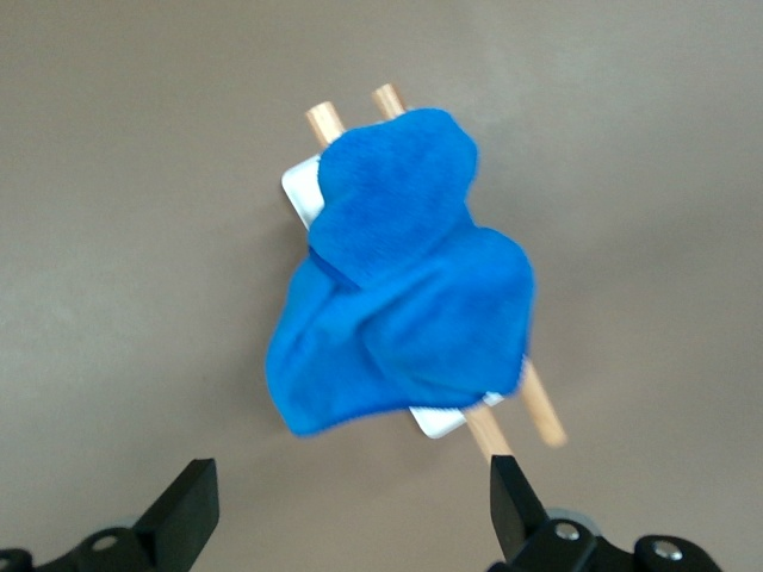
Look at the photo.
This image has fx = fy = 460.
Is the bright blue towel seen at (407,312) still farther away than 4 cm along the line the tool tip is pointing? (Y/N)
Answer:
Y
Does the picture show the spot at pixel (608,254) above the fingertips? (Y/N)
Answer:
Y
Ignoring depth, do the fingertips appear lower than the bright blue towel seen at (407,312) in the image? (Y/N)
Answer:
Y
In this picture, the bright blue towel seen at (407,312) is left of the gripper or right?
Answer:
right
